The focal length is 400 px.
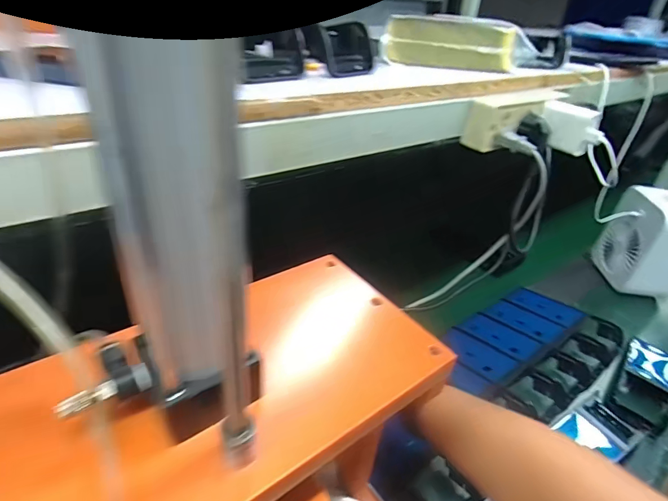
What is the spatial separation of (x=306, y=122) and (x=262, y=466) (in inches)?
9.43

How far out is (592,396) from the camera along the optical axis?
636mm

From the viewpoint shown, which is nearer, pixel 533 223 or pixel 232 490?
pixel 232 490

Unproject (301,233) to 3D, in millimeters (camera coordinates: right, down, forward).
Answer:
(-45, -25, 560)

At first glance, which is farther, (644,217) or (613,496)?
(644,217)

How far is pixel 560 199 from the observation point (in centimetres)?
93.8

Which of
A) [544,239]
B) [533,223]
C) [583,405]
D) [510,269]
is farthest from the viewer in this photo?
[544,239]

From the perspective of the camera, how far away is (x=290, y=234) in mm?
560

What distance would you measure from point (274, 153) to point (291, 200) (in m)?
0.247

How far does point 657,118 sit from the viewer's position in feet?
5.054

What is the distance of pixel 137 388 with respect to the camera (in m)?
0.175

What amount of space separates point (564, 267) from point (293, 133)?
37.51 inches

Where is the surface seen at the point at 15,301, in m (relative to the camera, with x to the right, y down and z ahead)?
(-0.145, 0.023, 0.182)

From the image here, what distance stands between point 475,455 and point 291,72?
15.39 inches

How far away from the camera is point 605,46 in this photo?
1.003 m

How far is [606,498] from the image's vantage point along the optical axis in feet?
0.955

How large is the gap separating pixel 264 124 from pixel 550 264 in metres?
0.976

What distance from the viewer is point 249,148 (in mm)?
291

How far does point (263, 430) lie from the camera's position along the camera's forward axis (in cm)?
18.1

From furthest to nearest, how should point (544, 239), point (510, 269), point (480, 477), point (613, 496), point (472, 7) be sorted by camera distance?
point (472, 7) > point (544, 239) > point (510, 269) > point (480, 477) > point (613, 496)

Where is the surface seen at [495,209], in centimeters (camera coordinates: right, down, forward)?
(19.8, -5.0, 49.1)

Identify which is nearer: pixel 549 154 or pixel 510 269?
pixel 549 154

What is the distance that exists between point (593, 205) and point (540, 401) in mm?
463
